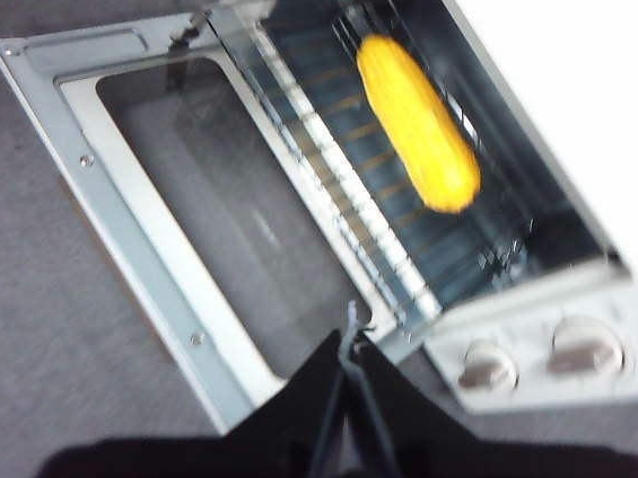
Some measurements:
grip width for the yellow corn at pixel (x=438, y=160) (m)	0.045
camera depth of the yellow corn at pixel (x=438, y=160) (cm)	33.3
